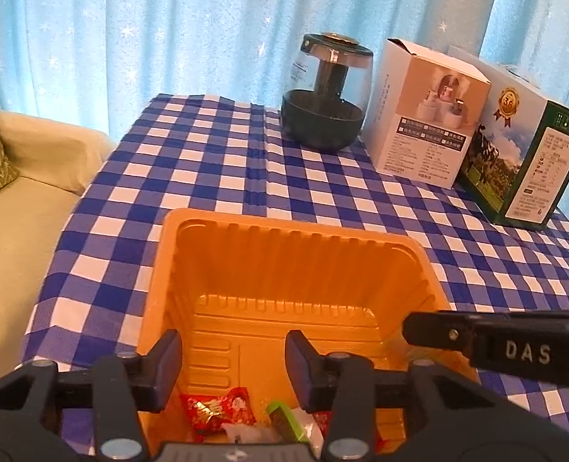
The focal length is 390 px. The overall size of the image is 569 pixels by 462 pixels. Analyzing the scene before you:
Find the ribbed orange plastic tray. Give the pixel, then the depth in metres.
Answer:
(163, 289), 0.223 metres

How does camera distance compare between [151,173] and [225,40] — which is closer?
[151,173]

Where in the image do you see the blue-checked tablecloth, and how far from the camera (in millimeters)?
[204, 165], 467 millimeters

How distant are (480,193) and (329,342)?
39.5cm

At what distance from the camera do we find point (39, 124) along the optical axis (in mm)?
848

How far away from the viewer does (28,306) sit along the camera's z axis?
2.033ft

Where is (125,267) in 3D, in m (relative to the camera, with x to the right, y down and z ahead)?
(-0.134, 0.031, 0.307)

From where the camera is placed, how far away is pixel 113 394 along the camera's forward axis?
7.3cm

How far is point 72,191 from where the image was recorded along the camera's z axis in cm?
90.1

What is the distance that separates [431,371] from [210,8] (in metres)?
0.863

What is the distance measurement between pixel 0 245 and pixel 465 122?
0.934 meters

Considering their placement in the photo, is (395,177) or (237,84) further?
(237,84)

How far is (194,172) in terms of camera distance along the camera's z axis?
450 mm

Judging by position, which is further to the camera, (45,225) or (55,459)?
(45,225)

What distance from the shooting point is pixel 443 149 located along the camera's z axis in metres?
0.534

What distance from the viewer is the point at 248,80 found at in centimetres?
83.0

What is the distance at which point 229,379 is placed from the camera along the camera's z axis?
0.840 ft

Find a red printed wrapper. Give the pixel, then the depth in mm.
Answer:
[218, 409], 217 mm

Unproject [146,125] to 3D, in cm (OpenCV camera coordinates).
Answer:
(-19.9, -15.6, 52.7)

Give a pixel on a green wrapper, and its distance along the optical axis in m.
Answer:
[286,422], 0.203 m

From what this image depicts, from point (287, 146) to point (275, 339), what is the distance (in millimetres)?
338
